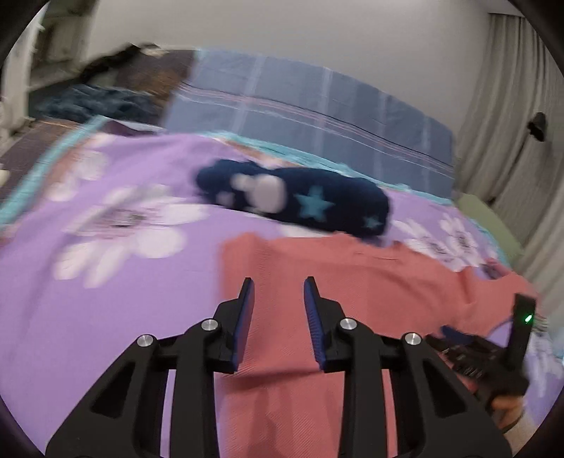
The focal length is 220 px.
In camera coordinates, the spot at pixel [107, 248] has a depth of 22cm.
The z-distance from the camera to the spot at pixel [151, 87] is 69cm.
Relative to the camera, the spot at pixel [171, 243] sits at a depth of 25cm.
